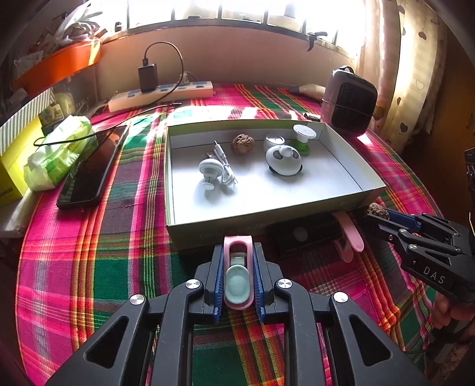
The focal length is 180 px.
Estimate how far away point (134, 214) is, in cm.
15.7
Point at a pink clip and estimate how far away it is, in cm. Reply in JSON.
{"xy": [349, 235], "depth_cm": 13.8}
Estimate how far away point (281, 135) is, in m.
0.251
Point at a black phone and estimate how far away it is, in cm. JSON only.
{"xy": [89, 172], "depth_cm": 17.4}
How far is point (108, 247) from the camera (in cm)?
13.2
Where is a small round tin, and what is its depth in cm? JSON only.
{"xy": [274, 142], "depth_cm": 21.9}
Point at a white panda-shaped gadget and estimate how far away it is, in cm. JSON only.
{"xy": [283, 160], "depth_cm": 20.1}
